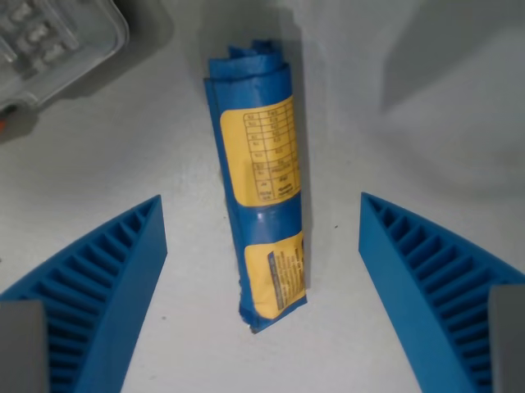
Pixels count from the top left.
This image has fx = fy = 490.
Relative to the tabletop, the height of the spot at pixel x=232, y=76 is 24 millimeters.
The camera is 244 millimeters above the tabletop.
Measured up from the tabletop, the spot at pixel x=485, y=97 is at 0 millimeters.
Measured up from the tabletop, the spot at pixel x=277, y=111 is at 27 millimeters.
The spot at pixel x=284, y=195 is 27 millimeters above the tabletop.
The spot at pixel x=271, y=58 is 25 millimeters above the tabletop.
